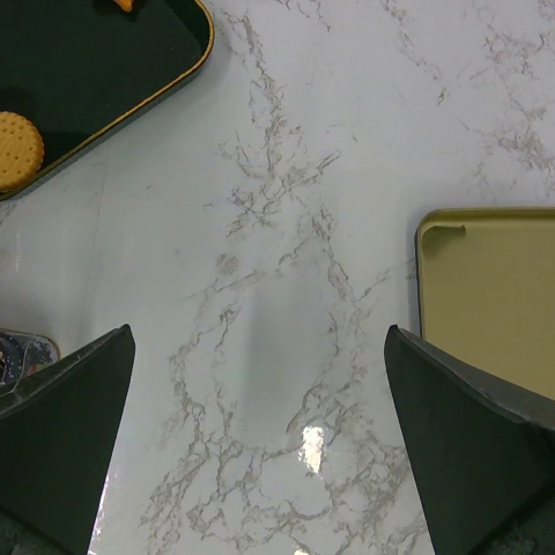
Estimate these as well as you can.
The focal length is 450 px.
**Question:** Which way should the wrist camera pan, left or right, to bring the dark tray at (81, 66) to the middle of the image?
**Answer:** left

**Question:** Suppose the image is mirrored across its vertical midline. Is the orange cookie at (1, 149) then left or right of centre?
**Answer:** right

